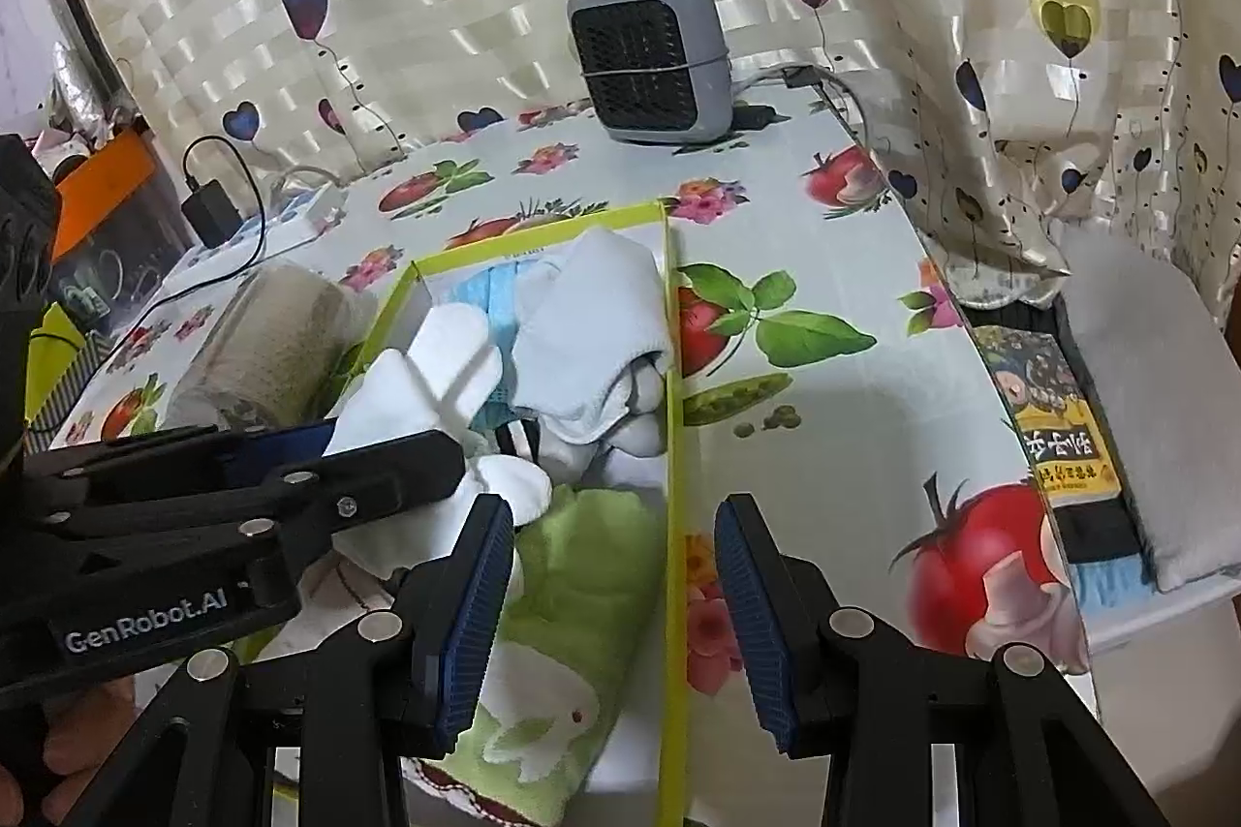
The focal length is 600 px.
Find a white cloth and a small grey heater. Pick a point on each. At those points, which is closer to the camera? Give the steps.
White cloth: at (593, 312), depth ≈ 19.5 cm
Small grey heater: at (647, 32), depth ≈ 35.4 cm
Comparison: 19.5 < 35.4
Closer to the camera: white cloth
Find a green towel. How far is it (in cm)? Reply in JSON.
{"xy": [593, 557], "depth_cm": 16.5}
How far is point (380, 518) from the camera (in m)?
0.14
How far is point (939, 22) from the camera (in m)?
0.35
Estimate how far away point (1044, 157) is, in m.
0.47
